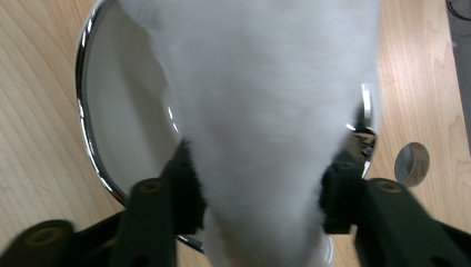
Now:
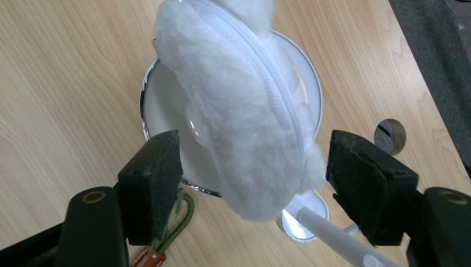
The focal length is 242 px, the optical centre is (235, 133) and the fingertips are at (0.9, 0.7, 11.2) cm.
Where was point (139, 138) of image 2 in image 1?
[79, 131]
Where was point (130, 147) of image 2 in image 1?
[65, 142]
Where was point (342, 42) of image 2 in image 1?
[382, 39]
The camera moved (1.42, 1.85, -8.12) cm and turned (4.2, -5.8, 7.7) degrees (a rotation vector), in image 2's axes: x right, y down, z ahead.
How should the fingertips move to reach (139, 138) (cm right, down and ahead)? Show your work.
Same point in image 1: (79, 131)
Lens distortion: small
Corrected for the turn = (79, 131) rotated by (-4.2, 5.8, -7.7) degrees = (113, 167)
Shift in y = 167 − 138 = 29 px
Pixels from centre = 167 − 133 = 34 px
Depth = (focal length × move down − pixels from centre × move ahead) ÷ shift = (242 × 1.85 − 34 × (-8.12)) ÷ 29 = (447.7 − (-276.08)) ÷ 29 = 723.78 ÷ 29 = 25.0 cm
Right of the camera = (x − centre x) × depth ÷ focal length = (139 − 235) × 25.0 ÷ 242 = -9.9 cm
Down from the camera = (y − centre y) × depth ÷ focal length = (138 − 133) × 25.0 ÷ 242 = 0.5 cm
From the fingertips = (right, down, depth) − fingertips = (-9.9, 0.5, 25.0) − (0.9, 0.7, 11.2) = (-10.8, -0.2, 13.8) cm
Is that point where the fingertips would close? no
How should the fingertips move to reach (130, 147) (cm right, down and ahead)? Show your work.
Same point in image 1: (65, 142)
Lens distortion: small
Corrected for the turn = (65, 142) rotated by (-4.2, 5.8, -7.7) degrees = (102, 179)
Shift in y = 179 − 147 = 32 px
Pixels from centre = 179 − 133 = 46 px
Depth = (focal length × move down − pixels from centre × move ahead) ÷ shift = (242 × 1.85 − 46 × (-8.12)) ÷ 32 = (447.7 − (-373.52)) ÷ 32 = 821.22 ÷ 32 = 25.7 cm
Right of the camera = (x − centre x) × depth ÷ focal length = (130 − 235) × 25.7 ÷ 242 = -11.2 cm
Down from the camera = (y − centre y) × depth ÷ focal length = (147 − 133) × 25.7 ÷ 242 = 1.5 cm
From the fingertips = (right, down, depth) − fingertips = (-11.2, 1.5, 25.7) − (0.9, 0.7, 11.2) = (-12.1, 0.8, 14.5) cm
Is that point where the fingertips would close? no
